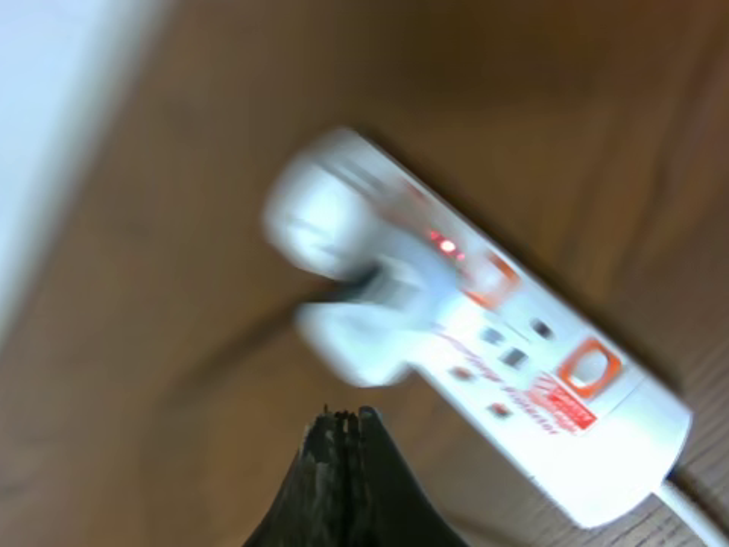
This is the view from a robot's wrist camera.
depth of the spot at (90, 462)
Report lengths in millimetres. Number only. 400
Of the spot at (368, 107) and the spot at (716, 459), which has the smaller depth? spot at (716, 459)
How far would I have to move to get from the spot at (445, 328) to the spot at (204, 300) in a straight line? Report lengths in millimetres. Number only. 180
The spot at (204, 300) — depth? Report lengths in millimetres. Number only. 334
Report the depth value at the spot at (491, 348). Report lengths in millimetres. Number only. 225
